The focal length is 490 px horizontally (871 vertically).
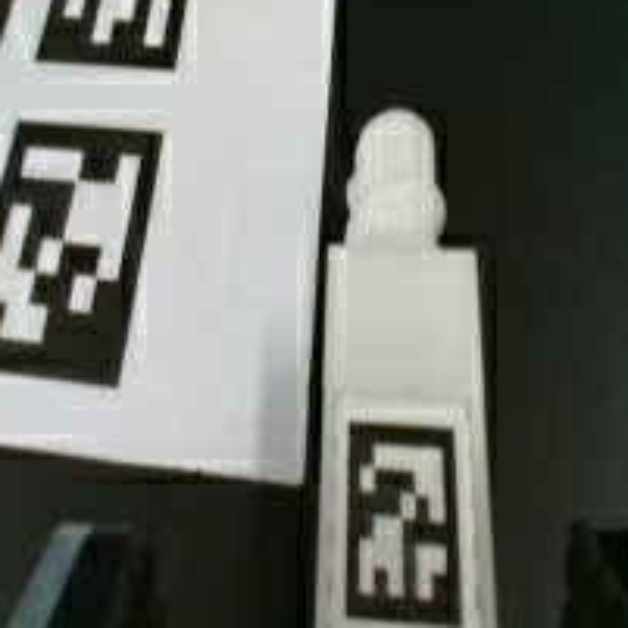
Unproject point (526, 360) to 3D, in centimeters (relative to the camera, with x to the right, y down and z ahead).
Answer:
(5.5, 0.7, 12.6)

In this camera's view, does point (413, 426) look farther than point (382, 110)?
No

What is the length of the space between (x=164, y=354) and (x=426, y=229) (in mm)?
71

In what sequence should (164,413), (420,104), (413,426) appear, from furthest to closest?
(420,104)
(164,413)
(413,426)

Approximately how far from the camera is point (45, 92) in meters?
0.161

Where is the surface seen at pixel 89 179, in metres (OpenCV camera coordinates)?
(-0.067, -0.023, 0.150)

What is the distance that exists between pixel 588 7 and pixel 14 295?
0.594ft

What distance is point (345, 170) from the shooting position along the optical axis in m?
0.146

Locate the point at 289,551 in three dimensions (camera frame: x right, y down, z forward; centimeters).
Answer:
(-0.6, 3.2, 11.7)

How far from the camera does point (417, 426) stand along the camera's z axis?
0.304 feet

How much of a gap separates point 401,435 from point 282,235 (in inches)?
2.37

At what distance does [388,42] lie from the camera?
0.158 m

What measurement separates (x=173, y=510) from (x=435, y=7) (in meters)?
0.118

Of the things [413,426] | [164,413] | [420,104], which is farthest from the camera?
[420,104]

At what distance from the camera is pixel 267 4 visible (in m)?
0.166

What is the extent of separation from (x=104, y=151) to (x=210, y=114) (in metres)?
0.033

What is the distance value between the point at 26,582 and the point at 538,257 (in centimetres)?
13.8

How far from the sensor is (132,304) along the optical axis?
0.137 meters

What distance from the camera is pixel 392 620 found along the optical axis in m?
0.084

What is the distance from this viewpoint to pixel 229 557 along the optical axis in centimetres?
11.8

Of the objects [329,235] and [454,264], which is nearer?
[454,264]

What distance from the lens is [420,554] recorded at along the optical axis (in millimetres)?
86

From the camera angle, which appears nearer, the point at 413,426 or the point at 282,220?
the point at 413,426
